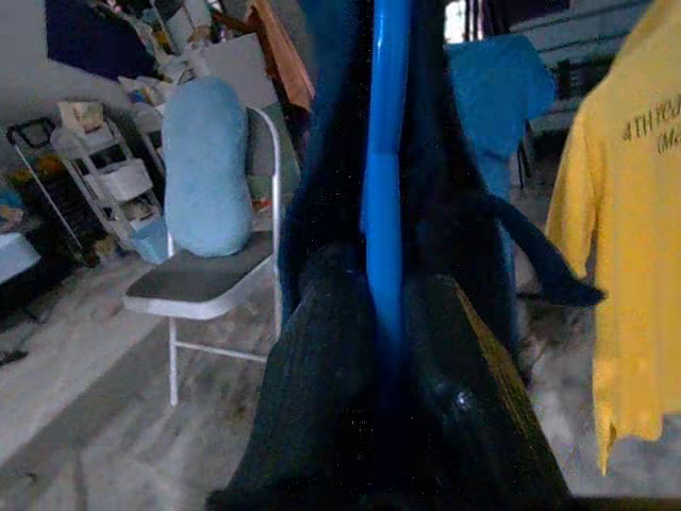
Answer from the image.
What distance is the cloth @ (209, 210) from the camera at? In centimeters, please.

103.3 cm.

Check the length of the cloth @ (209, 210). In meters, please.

Roughly 0.431 m.

